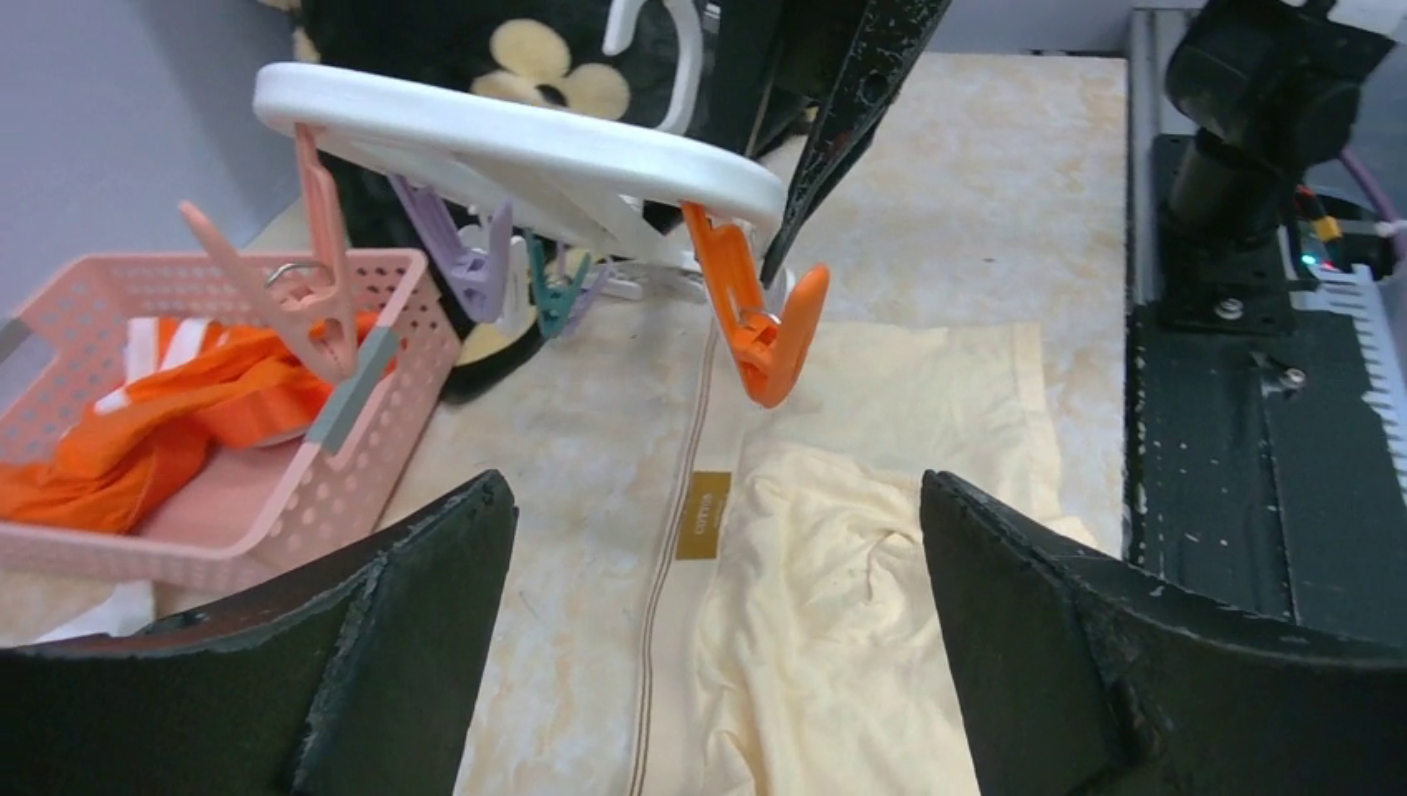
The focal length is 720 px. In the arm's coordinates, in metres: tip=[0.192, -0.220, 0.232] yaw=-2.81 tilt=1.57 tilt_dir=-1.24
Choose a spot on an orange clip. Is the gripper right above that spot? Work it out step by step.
Orange clip: pixel (769, 340)
Where the gripper would land: (814, 755)
Gap right in the picture ≈ 0.012 m (as if seen from straight overhead; perspective puts the point's pixel left of the landing spot)
Gap up in the picture ≈ 0.054 m
Picture right, in the arm's axes = (cos(yaw), sin(yaw)) = (cos(-2.81), sin(-2.81)) = (-0.946, -0.326)
Picture up, in the arm's axes = (-sin(yaw), cos(yaw)) = (0.326, -0.946)
Move = gap right × picture right + gap up × picture up = 0.012 × (-0.946, -0.326) + 0.054 × (0.326, -0.946) = (0.006, -0.055) m
Goal = tip + move = (0.192, -0.220) + (0.006, -0.055) = (0.198, -0.275) m
Distance to move = √(0.006² + (-0.055)²) = 0.055 m
Lined up (within 0.02 m)? 0.055 ≥ 0.02, so no
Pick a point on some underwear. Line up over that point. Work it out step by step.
Underwear: pixel (798, 697)
Where the gripper would land: (814, 755)
Gap right in the picture ≈ -0.005 m
Gap up in the picture ≈ 0.024 m
Picture right, in the arm's axes = (cos(yaw), sin(yaw)) = (cos(-2.81), sin(-2.81)) = (-0.946, -0.326)
Picture up, in the arm's axes = (-sin(yaw), cos(yaw)) = (0.326, -0.946)
Move = gap right × picture right + gap up × picture up = -0.005 × (-0.946, -0.326) + 0.024 × (0.326, -0.946) = (0.013, -0.021) m
Goal = tip + move = (0.192, -0.220) + (0.013, -0.021) = (0.205, -0.241) m
Distance to move = √(0.013² + (-0.021)²) = 0.025 m
Lined up before the move (within 0.02 m)? 0.025 ≥ 0.02, so no
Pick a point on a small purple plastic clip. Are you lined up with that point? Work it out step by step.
Small purple plastic clip: pixel (477, 269)
Where the gripper would land: (814, 755)
Gap right in the picture ≈ -0.096 m
Gap up in the picture ≈ 0.128 m
Picture right, in the arm's axes = (cos(yaw), sin(yaw)) = (cos(-2.81), sin(-2.81)) = (-0.946, -0.326)
Picture up, in the arm's axes = (-sin(yaw), cos(yaw)) = (0.326, -0.946)
Move = gap right × picture right + gap up × picture up = -0.096 × (-0.946, -0.326) + 0.128 × (0.326, -0.946) = (0.133, -0.090) m
Goal = tip + move = (0.192, -0.220) + (0.133, -0.090) = (0.325, -0.310) m
Distance to move = √(0.133² + (-0.090)²) = 0.161 m
Lined up (within 0.02 m)? 0.161 ≥ 0.02, so no
